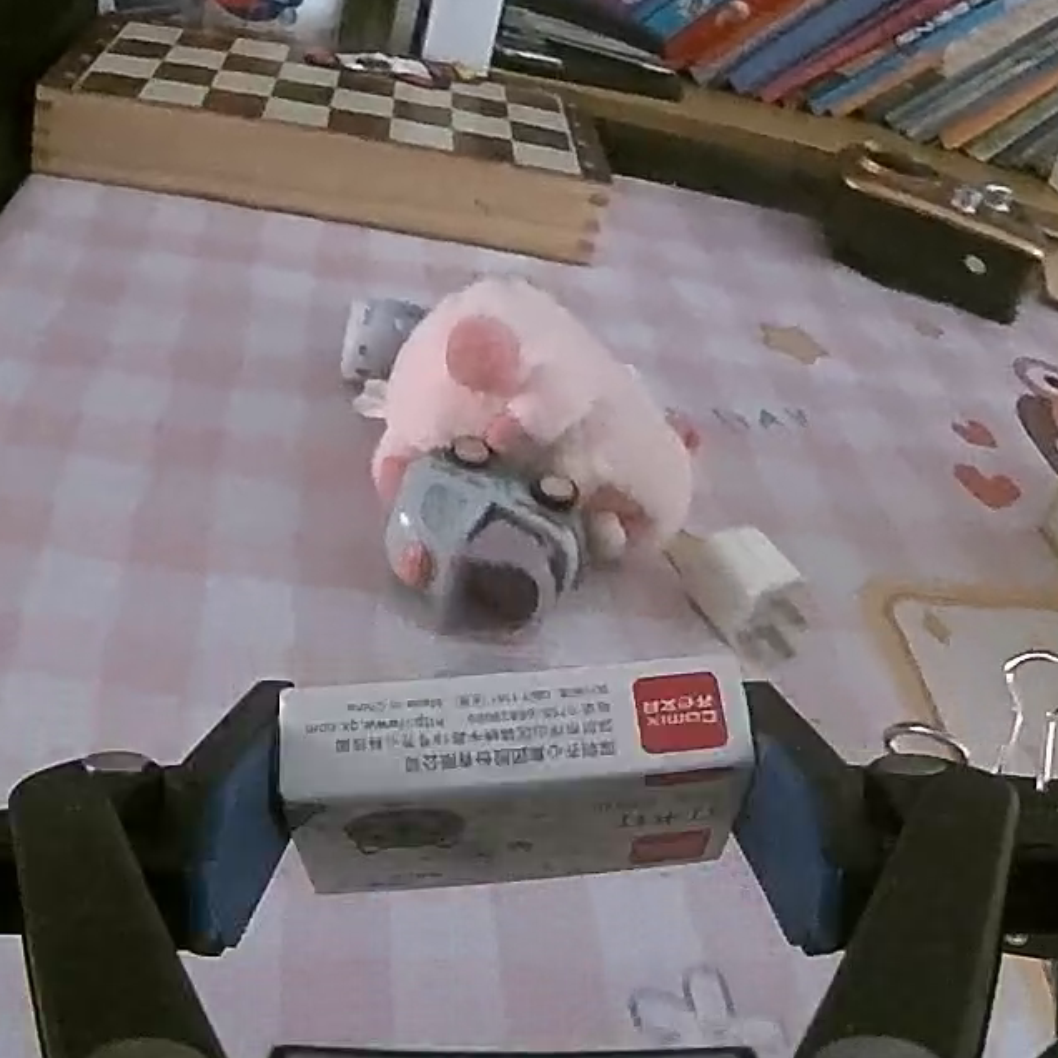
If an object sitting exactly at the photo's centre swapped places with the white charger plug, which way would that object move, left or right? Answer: right
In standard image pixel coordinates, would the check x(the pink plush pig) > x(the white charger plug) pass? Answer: no
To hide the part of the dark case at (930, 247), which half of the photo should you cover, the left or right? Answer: right
